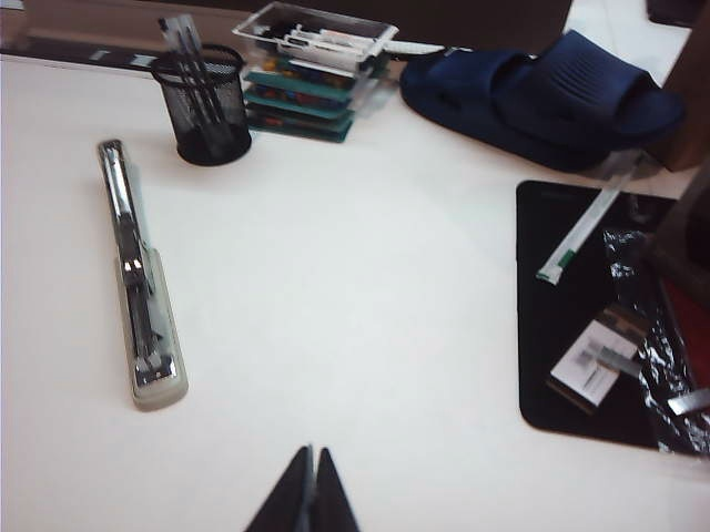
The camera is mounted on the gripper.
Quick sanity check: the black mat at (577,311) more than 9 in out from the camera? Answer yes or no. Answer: Yes.
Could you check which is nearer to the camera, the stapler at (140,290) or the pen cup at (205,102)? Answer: The stapler.
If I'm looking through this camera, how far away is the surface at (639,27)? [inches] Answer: Looks like 32.2 in.
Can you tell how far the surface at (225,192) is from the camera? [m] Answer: About 0.527 m.
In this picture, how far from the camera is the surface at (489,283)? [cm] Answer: That's 45.1 cm.
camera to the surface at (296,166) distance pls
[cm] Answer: Its depth is about 55.9 cm.
